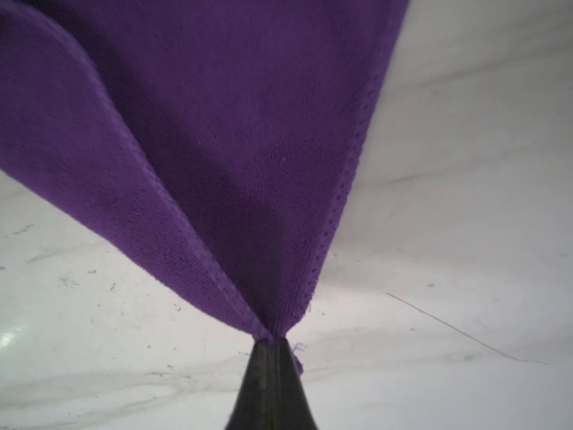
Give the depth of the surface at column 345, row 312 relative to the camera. It's about 12 centimeters away.
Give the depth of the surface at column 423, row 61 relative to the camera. It's about 9 centimeters away.
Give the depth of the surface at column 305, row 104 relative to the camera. It's about 9 centimeters away.
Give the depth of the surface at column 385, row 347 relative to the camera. It's about 13 centimeters away.
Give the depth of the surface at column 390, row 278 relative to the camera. It's about 12 centimeters away.
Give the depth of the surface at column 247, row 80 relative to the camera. It's about 8 centimeters away.
